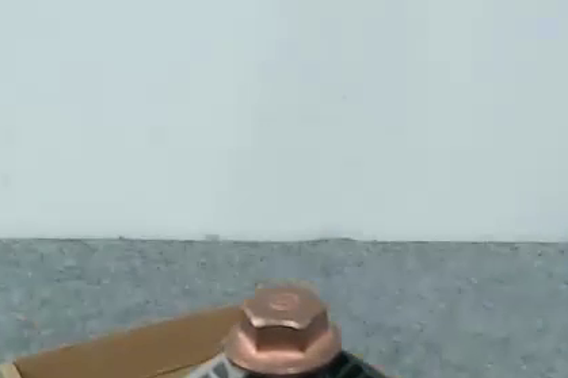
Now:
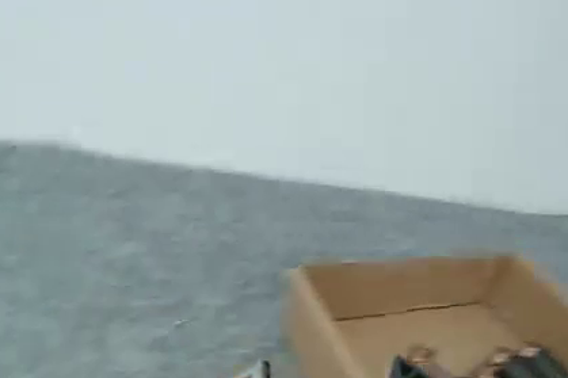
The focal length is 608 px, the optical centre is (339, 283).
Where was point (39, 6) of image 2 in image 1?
out of view
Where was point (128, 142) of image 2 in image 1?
out of view
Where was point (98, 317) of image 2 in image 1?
out of view
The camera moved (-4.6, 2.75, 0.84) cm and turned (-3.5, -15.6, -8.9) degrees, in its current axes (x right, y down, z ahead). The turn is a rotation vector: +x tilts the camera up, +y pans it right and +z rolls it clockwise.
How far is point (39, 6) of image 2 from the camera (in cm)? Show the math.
In image 1: out of view, so can't triangulate
Depth ≈ 37.2 cm
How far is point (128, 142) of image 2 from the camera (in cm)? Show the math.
In image 1: out of view, so can't triangulate
Depth ≈ 44.6 cm
